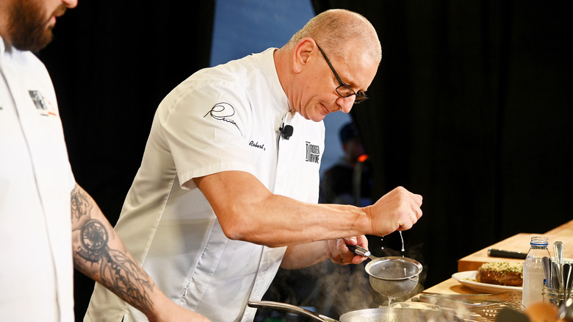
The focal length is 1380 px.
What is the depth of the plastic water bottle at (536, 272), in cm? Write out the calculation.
Edges: (540, 236), (527, 307)
Physical size ~ 13.1 cm
Apparent size = sqrt((540 - 527)**2 + (307 - 236)**2) = 72 px
Depth = focal length * physical size / apparent size = 1380 * 13.1 / 72 = 251.1 cm
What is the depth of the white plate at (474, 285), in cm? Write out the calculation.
Edges: (451, 276), (522, 289)
Physical size ~ 14.0 cm
Apparent size = sqrt((522 - 451)**2 + (289 - 276)**2) = 72 px
Depth = focal length * physical size / apparent size = 1380 * 14.0 / 72 = 268.3 cm
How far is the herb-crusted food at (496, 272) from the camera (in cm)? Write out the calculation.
Edges: (476, 272), (522, 275)
Physical size ~ 8.9 cm
Apparent size = sqrt((522 - 476)**2 + (275 - 272)**2) = 46 px
Depth = focal length * physical size / apparent size = 1380 * 8.9 / 46 = 267.0 cm
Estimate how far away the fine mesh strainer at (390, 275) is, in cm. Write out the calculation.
Edges: (365, 269), (422, 269)
Physical size ~ 10.8 cm
Apparent size = 422 - 365 = 57 px
Depth = focal length * physical size / apparent size = 1380 * 10.8 / 57 = 261.5 cm
